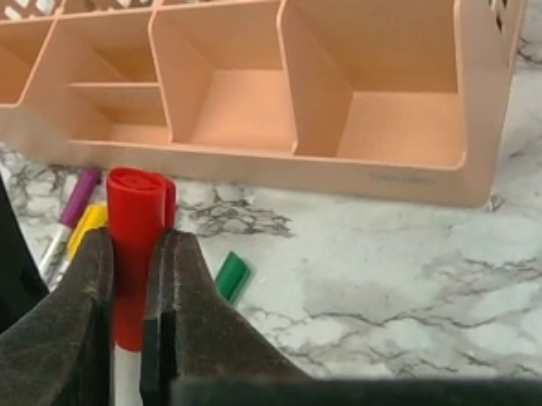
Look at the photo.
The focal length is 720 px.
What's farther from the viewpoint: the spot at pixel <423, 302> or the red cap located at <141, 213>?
The spot at pixel <423, 302>.
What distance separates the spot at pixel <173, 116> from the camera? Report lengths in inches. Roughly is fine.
16 inches.
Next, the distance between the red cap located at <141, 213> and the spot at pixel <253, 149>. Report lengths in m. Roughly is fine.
0.26 meters.
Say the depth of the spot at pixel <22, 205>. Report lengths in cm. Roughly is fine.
50 centimeters.
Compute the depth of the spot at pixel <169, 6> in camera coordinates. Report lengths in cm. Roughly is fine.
37 centimeters.
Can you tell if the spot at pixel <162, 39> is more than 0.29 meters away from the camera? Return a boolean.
True
